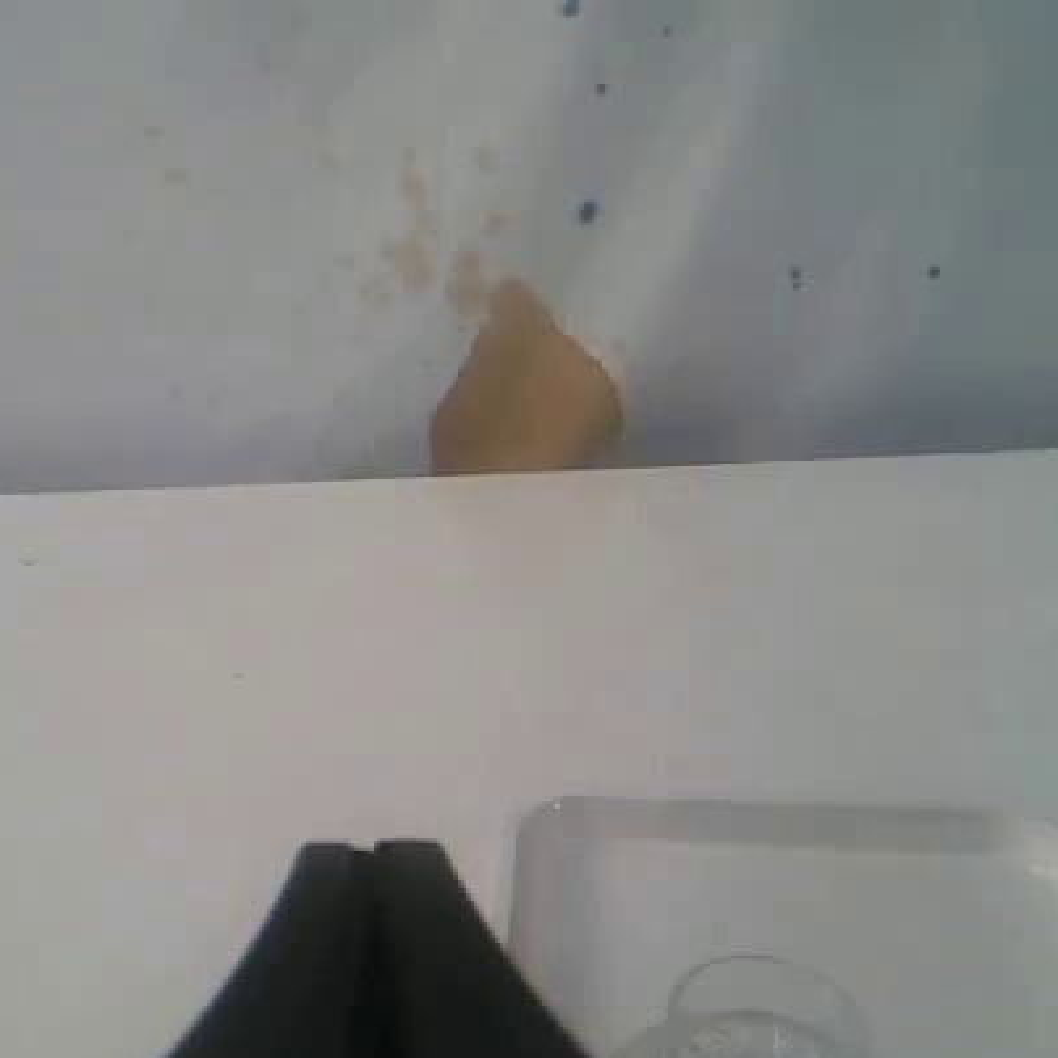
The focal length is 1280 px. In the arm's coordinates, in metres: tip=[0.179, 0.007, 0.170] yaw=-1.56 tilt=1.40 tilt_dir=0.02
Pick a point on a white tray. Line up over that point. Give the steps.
White tray: pixel (978, 944)
Where the gripper would land: below the picture
Error right in the picture ≈ 0.166 m
Error up in the picture ≈ 0.179 m
Picture right, in the arm's axes = (cos(yaw), sin(yaw)) = (cos(-1.56), sin(-1.56)) = (0.011, -1.000)
Picture up, in the arm's axes = (-sin(yaw), cos(yaw)) = (1.000, 0.011)
Move = error right × picture right + error up × picture up = 0.166 × (0.011, -1.000) + 0.179 × (1.000, 0.011) = (0.181, -0.164) m
Target = tip + move = (0.179, 0.007) + (0.181, -0.164) = (0.360, -0.157) m
Length of the move = √(0.181² + (-0.164)²) = 0.244 m
Lined up before the move (within 0.02 m)? 0.244 ≥ 0.02, so no
